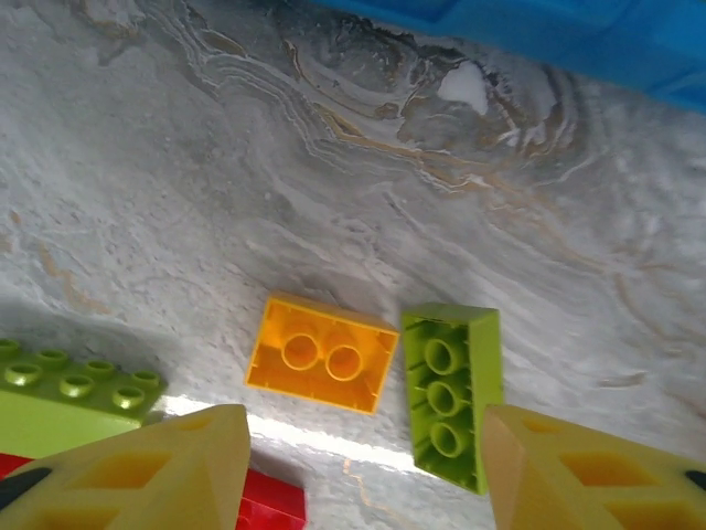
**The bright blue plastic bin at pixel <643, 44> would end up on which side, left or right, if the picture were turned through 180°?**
Left

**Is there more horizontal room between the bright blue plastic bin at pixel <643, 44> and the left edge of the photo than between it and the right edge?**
Yes

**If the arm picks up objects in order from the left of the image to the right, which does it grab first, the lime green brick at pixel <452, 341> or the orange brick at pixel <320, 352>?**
The orange brick

